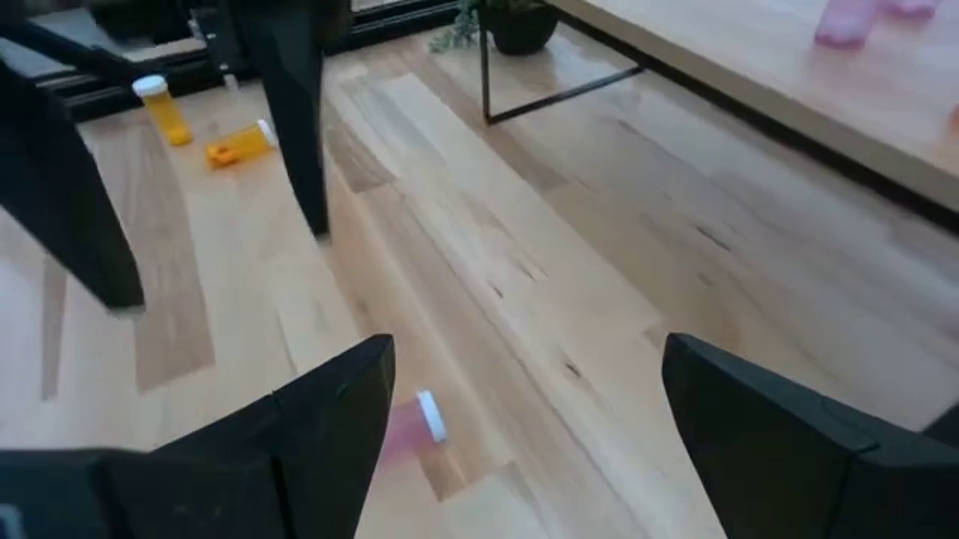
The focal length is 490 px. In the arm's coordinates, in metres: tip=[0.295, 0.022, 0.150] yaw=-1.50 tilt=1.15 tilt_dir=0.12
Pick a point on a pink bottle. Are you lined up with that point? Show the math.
Pink bottle: pixel (850, 24)
Spot straight below the gripper: below the picture
Offset right in the picture ≈ 0.165 m
Offset up in the picture ≈ 0.184 m
Picture right, in the arm's axes = (cos(yaw), sin(yaw)) = (cos(-1.50), sin(-1.50)) = (0.071, -0.997)
Picture up, in the arm's axes = (-sin(yaw), cos(yaw)) = (0.997, 0.071)
Move = offset right * picture right + offset up * picture up = 0.165 * (0.071, -0.997) + 0.184 * (0.997, 0.071) = (0.195, -0.151) m
New position = tip + move = (0.295, 0.022) + (0.195, -0.151) = (0.490, -0.129) m
Distance to move = sqrt(0.195^2 + (-0.151)^2) = 0.247 m
Lined up (within 0.02 m)? 0.247 >= 0.02, so no
